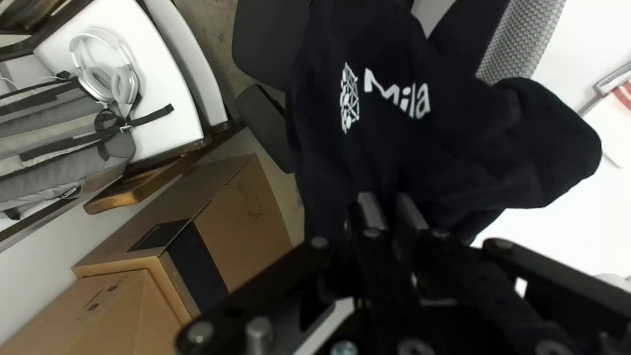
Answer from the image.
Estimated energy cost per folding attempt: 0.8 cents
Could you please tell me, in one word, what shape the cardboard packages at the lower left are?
Boxy
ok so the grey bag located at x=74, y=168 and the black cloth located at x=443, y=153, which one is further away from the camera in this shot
The grey bag
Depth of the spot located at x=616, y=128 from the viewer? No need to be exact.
597 millimeters
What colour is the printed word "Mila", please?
White
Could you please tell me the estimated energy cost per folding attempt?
0.8 cents
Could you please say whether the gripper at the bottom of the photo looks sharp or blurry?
Somewhat blurry
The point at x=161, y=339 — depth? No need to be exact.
1018 millimeters
